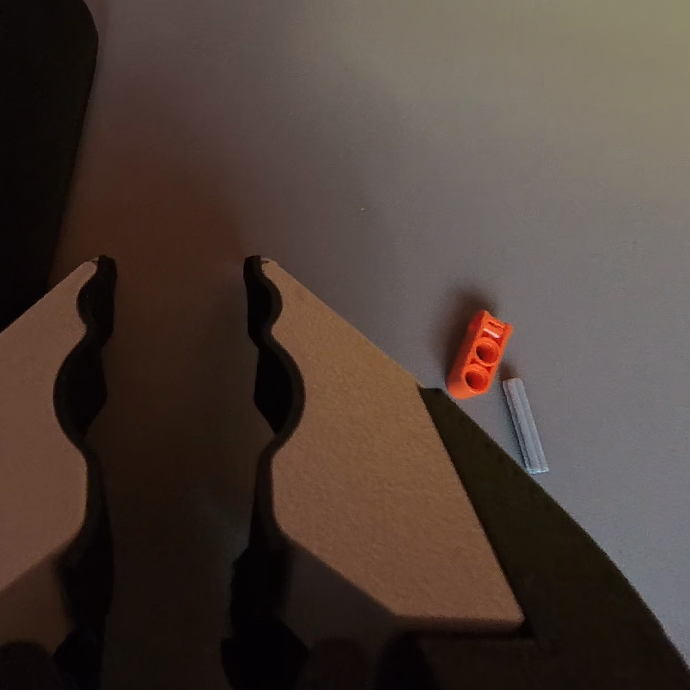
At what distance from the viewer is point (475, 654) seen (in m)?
0.067

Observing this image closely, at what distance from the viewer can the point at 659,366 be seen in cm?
19.6

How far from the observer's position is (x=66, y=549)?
65 millimetres

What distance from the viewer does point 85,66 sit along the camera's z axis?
14.7 cm

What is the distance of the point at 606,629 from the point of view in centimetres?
7.3

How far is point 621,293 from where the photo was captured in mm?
199

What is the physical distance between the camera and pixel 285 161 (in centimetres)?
17.2
